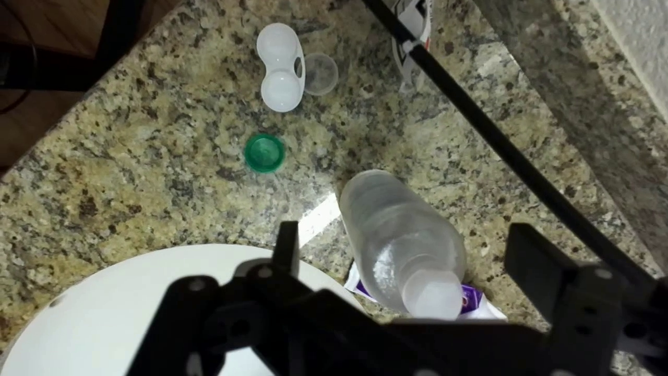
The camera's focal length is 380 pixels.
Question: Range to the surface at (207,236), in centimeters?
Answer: 31.6 centimeters

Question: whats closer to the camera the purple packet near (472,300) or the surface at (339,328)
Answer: the surface at (339,328)

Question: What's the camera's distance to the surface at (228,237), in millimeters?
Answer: 317 millimeters

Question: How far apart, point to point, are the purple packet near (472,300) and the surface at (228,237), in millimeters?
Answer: 205 millimeters

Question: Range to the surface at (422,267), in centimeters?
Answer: 16.9 centimeters

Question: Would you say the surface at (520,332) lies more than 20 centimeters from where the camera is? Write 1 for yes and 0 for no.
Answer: 0

